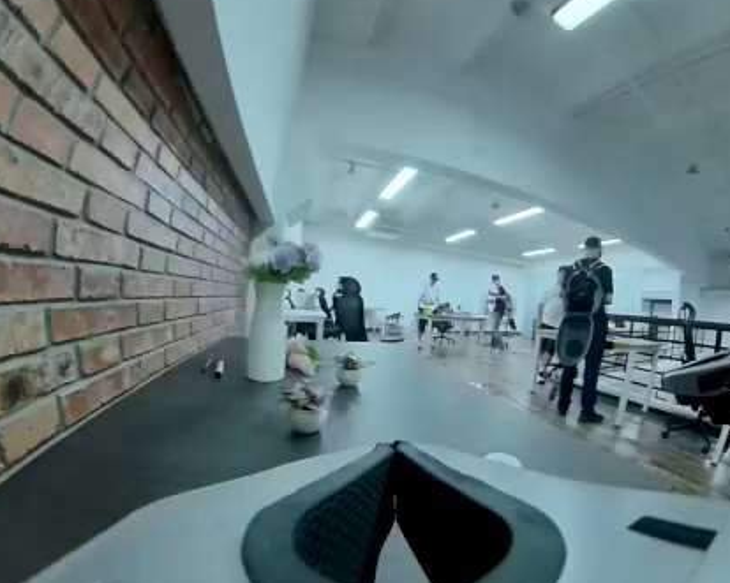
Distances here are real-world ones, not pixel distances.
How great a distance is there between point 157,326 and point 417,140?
219.1 centimetres

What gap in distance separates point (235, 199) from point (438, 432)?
4.124ft

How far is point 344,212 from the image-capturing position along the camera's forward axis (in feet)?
17.54

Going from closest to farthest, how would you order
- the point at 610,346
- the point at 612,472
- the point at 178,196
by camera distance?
1. the point at 612,472
2. the point at 178,196
3. the point at 610,346

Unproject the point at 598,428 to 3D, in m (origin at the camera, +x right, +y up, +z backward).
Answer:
(1.940, -1.123, -1.575)

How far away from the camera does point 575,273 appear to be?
1.91 meters

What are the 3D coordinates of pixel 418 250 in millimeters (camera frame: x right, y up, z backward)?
(1115, 858, -5469)

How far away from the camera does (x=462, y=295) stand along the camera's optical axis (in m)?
5.04

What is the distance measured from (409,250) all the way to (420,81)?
3.65 metres

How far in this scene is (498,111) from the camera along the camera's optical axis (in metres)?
2.16

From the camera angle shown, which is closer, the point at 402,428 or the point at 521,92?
the point at 402,428

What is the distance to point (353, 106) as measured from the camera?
1.90m

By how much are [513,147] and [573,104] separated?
1.00 metres

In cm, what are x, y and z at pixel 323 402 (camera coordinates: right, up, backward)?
(-6.2, -16.2, -36.9)

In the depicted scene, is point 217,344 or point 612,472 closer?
point 612,472

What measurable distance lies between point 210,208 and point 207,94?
429 mm

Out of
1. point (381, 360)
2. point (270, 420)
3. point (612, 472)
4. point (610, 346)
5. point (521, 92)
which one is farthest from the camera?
point (521, 92)

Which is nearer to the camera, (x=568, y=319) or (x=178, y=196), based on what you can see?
(x=178, y=196)

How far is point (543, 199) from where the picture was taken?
2362 millimetres

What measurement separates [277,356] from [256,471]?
1.192 ft

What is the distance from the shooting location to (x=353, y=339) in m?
2.25

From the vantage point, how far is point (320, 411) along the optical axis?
1.194 feet

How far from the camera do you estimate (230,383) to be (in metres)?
0.56
